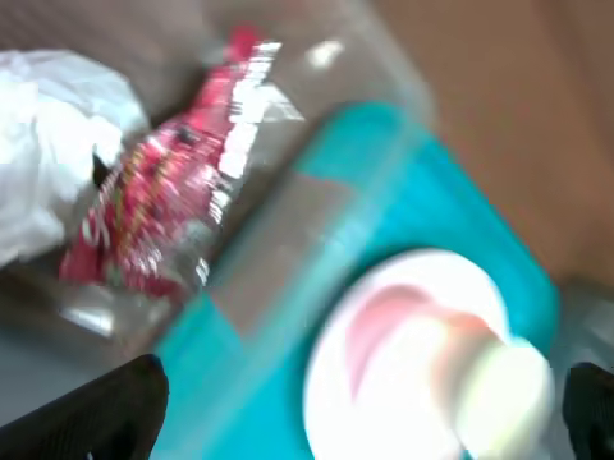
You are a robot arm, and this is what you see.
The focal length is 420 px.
Along the gripper frame's vertical axis, how far is the wrapper seen at (x=161, y=192) from where the gripper points?
Up: 0.3 cm

Estimate the left/right move needed to align the gripper with the wrapper seen at (x=161, y=192).
Left: 9.6 cm

In the eye-in-hand camera, how far vertically is the white tissue seen at (x=8, y=141) from the gripper's approach line?
Up: 3.6 cm

The gripper needs to line up with the white tissue seen at (x=8, y=141); what side-to-side move does that take?
Left: 12.9 cm

Still short of the white tissue seen at (x=8, y=141) after the jaws advance 4 cm straight ahead? True or false?
True

What is the depth gap between the gripper fingertips and the wrapper seen at (x=161, y=192), along the approach direction only?
11.2 cm

